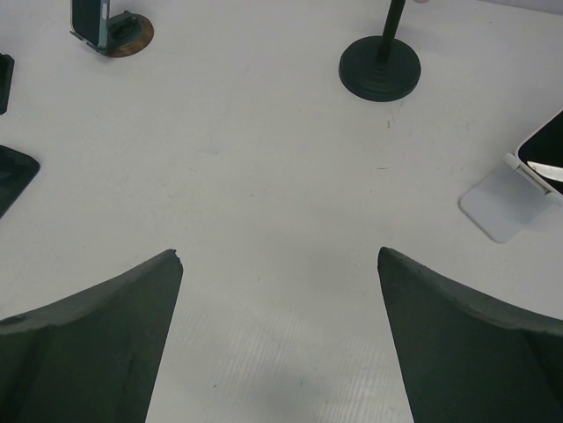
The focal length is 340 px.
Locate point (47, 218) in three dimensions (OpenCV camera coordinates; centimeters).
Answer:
(-28.3, 0.2, 40.8)

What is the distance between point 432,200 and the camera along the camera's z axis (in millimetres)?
396

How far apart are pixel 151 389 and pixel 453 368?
9.6 cm

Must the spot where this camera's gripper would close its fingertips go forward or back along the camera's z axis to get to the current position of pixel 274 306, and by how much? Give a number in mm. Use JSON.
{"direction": "forward", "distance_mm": 204}

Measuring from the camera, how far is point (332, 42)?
50.9 centimetres

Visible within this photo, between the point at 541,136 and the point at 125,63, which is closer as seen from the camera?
the point at 541,136

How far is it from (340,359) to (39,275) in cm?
33.9

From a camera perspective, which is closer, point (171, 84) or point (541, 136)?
point (541, 136)

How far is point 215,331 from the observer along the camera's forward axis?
1.135 ft

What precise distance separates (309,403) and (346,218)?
19.3 cm

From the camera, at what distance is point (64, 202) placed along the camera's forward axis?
41.6 centimetres

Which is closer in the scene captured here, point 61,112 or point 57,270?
point 57,270

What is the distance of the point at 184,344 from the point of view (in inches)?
13.48

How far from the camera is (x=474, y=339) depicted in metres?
0.075

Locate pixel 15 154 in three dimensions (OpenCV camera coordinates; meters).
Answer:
(-0.343, -0.079, 0.436)

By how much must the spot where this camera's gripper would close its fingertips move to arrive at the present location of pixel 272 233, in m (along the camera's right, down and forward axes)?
(-0.010, 0.002, 0.238)

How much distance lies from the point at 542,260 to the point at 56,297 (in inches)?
20.56

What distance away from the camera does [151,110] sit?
0.470 m

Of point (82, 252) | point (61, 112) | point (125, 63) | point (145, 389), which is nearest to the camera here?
point (145, 389)

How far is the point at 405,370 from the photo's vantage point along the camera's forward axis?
0.119 metres

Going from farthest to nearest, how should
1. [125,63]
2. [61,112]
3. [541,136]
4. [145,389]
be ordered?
1. [125,63]
2. [61,112]
3. [541,136]
4. [145,389]

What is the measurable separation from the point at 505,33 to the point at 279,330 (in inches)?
21.02

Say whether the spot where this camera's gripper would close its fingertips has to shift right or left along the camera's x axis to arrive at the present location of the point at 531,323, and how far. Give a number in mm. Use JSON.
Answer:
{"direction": "right", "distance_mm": 53}

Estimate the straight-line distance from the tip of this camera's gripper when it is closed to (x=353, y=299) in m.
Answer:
0.227

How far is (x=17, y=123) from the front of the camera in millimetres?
471

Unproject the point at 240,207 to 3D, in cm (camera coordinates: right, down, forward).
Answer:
(-4.9, -1.0, 40.3)

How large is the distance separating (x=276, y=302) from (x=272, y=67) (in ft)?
1.094
